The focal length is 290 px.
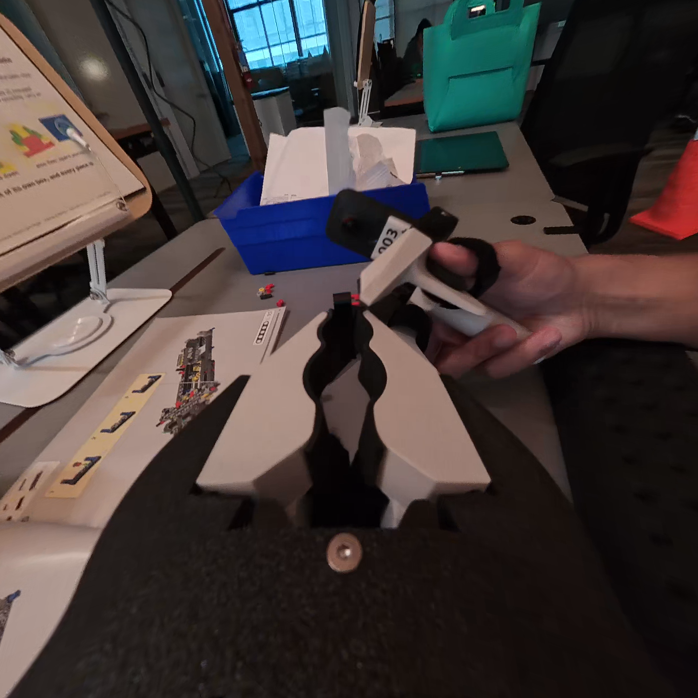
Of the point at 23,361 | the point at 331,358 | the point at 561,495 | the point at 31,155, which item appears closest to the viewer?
the point at 561,495

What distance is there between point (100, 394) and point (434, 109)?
1.23 m

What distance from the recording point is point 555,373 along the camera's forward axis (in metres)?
0.24

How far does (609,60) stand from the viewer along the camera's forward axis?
0.81 m

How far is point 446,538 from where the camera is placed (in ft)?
0.17

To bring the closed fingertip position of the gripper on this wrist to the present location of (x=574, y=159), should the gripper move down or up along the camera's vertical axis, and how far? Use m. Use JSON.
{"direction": "up", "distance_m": 0.431}

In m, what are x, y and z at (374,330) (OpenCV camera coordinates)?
(0.010, -0.008, 0.118)

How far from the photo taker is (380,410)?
0.08 meters

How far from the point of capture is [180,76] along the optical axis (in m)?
4.18

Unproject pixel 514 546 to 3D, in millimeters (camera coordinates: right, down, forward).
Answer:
(31, 37, 54)

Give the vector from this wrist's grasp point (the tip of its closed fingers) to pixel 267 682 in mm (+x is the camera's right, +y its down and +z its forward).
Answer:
(-10, 57, -115)

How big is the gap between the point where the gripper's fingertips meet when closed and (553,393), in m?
0.18

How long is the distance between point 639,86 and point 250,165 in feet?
15.33

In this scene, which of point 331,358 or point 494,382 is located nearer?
point 331,358

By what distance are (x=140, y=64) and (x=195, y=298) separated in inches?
205.81

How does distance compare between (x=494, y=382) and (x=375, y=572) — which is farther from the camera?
(x=494, y=382)

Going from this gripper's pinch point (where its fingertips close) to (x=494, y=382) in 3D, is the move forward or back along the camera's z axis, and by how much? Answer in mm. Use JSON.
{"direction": "forward", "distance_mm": 104}

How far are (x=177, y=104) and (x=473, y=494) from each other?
19.424ft

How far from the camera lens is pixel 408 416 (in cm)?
8.1

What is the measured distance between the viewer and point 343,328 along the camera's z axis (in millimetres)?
138

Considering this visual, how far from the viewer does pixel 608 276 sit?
0.669 feet

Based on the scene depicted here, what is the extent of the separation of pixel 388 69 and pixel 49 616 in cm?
474.9

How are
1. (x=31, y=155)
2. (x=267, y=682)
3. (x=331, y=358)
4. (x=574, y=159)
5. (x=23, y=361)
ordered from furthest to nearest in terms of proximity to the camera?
(x=574, y=159), (x=23, y=361), (x=31, y=155), (x=331, y=358), (x=267, y=682)

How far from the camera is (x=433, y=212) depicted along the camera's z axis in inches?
6.67

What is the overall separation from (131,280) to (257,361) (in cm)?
37.8

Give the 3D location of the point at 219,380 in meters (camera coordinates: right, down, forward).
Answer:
(-0.136, 0.033, 0.306)

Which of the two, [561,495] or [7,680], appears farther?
[7,680]
